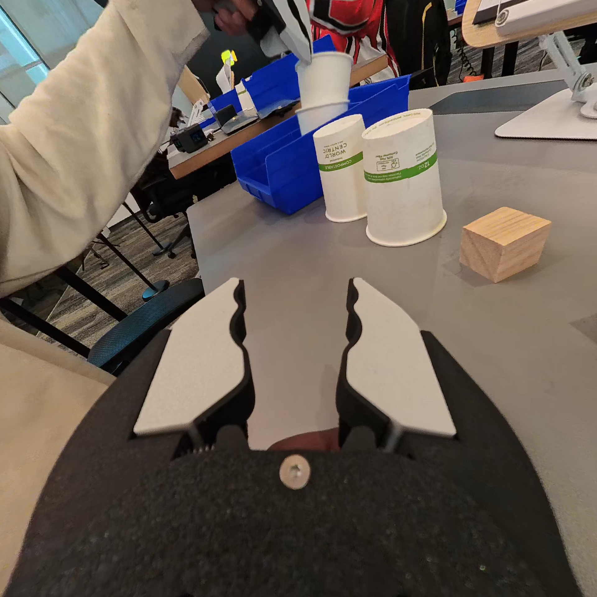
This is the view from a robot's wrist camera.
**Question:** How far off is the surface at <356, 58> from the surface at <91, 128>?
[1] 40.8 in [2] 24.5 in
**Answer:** 1

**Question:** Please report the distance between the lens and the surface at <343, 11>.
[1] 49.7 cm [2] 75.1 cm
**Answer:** 2

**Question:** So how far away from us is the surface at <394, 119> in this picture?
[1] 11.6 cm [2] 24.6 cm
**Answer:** 2

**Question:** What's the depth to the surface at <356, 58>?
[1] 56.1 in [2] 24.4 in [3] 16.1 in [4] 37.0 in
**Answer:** 4

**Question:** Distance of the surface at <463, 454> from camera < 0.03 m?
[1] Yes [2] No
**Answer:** 2

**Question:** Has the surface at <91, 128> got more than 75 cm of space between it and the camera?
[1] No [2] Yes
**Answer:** 1

